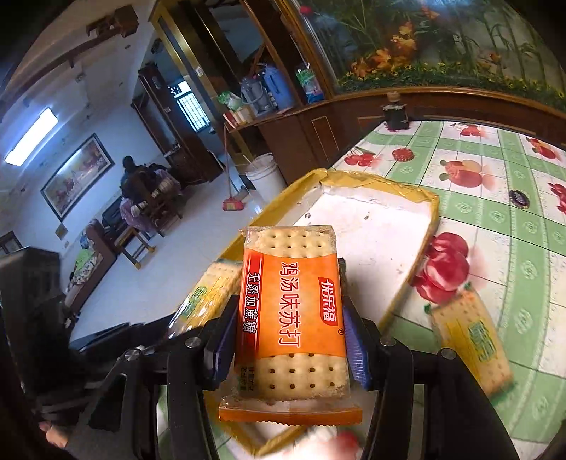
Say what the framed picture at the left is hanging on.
The framed picture is hanging on the white wall.
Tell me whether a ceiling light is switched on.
Yes, a bright ceiling light is on at the upper left.
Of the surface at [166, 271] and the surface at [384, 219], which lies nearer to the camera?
the surface at [384, 219]
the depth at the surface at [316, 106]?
roughly 114.6 cm
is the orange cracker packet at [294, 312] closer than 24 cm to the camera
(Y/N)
Y
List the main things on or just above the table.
There are packets of crackers, a white tray with a yellow rim, a small dark jar and a green and white tablecloth with fruit prints.
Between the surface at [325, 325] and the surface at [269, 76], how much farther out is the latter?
roughly 107.9 cm
